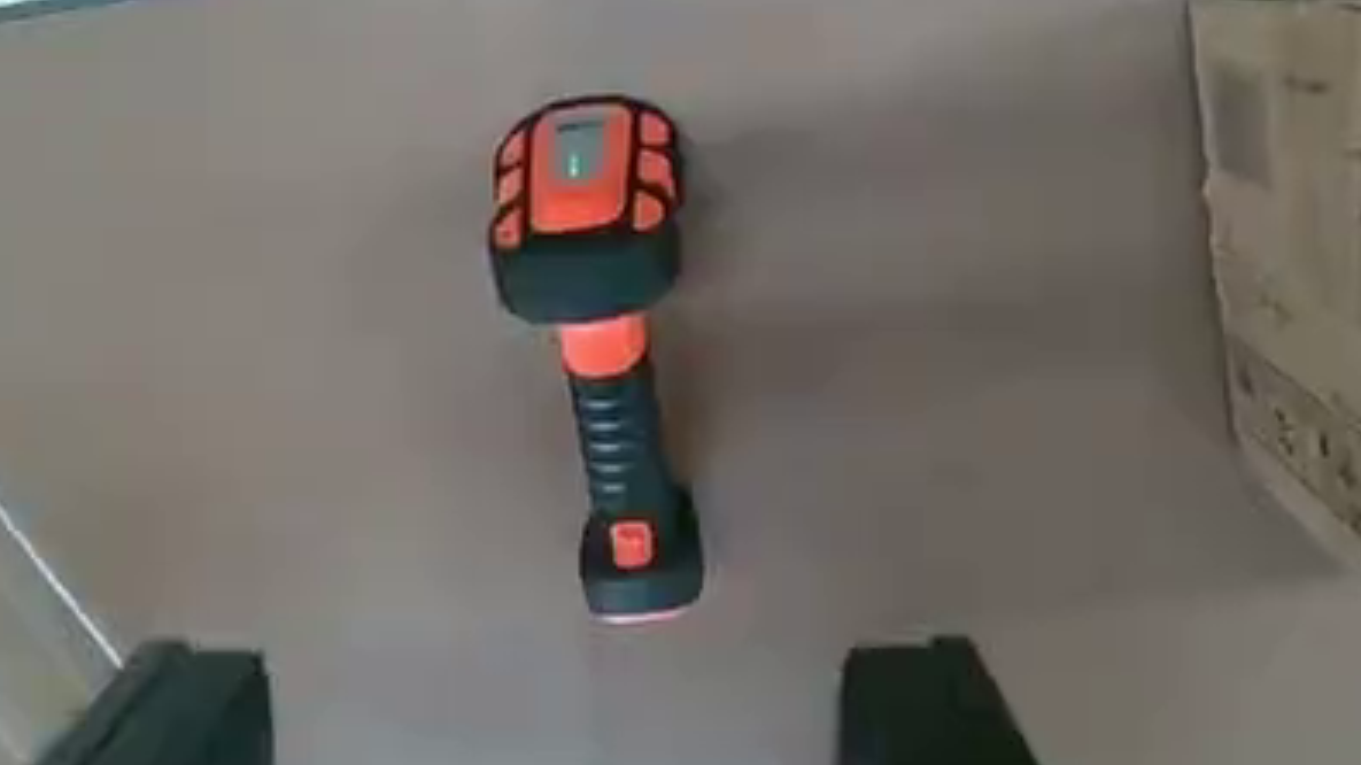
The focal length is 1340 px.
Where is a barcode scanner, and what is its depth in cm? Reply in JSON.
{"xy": [587, 180], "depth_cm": 48.1}
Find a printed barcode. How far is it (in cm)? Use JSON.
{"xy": [1238, 94], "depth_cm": 48.0}
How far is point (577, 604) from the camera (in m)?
0.594
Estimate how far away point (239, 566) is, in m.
0.600
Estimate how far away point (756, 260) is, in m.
0.554
